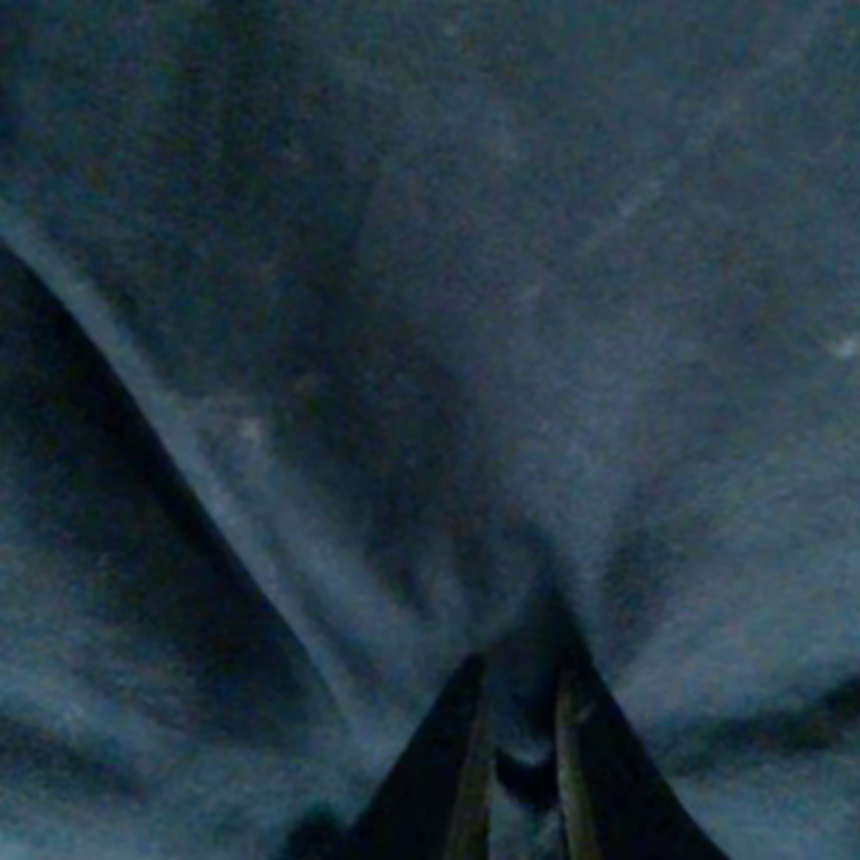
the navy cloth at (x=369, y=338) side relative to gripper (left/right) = left
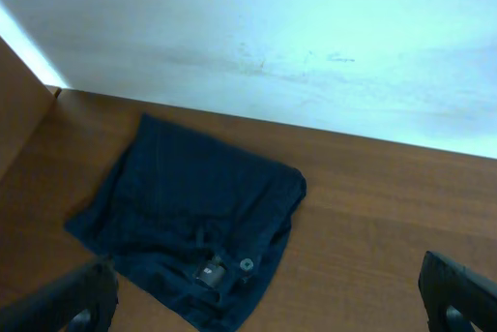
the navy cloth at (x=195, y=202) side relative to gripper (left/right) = left
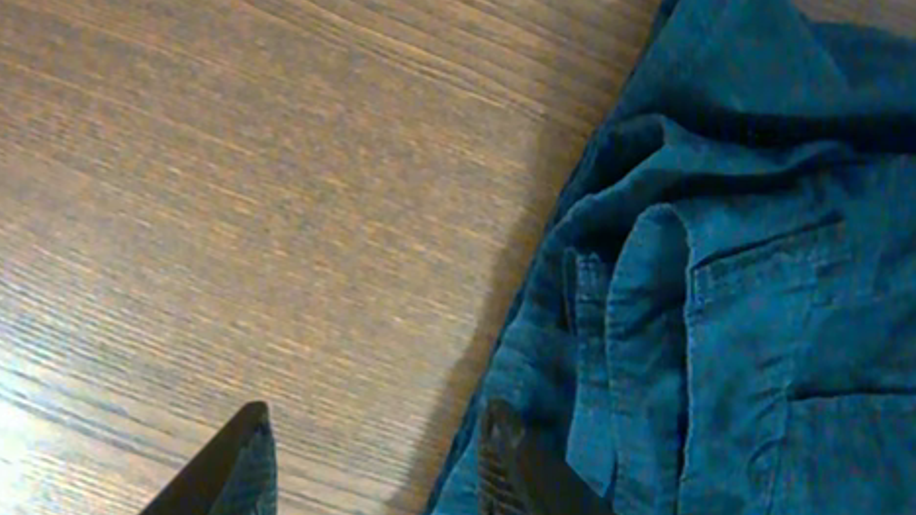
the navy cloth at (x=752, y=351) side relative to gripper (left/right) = right
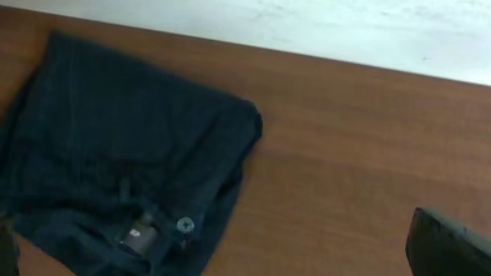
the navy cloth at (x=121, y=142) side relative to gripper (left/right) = left
